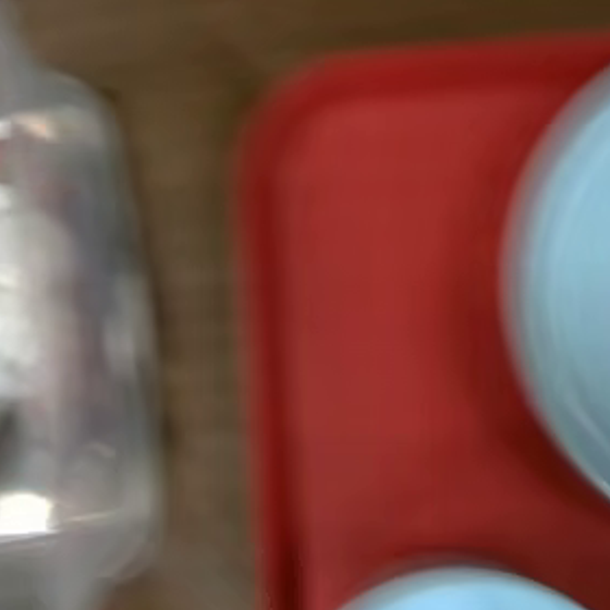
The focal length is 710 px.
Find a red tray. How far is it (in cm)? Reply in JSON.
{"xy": [415, 473], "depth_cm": 25.7}
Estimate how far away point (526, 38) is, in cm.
26.8
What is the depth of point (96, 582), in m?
0.261
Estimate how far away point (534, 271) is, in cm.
25.9
